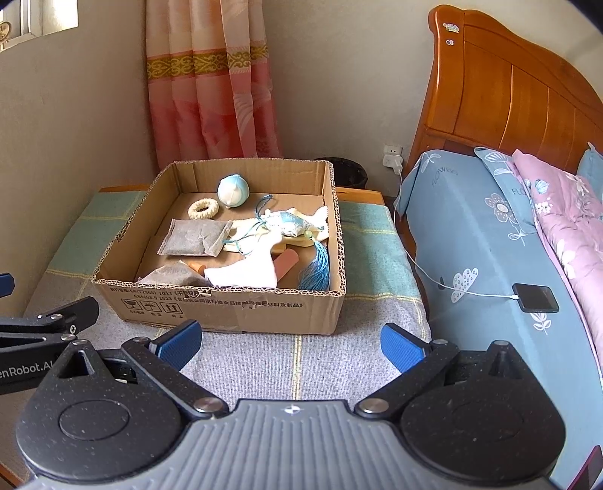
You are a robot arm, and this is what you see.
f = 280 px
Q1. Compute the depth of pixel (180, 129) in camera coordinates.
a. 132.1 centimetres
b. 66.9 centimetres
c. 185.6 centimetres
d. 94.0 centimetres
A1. b.

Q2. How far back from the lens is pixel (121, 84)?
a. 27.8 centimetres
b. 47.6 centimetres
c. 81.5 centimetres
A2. b.

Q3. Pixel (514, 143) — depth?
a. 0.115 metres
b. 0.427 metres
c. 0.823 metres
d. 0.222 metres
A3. c.

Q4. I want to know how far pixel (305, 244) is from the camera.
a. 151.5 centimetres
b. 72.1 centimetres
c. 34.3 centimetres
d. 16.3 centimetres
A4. c.

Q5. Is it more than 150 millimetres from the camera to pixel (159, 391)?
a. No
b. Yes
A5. a.

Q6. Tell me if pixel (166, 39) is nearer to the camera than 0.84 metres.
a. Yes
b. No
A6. a.

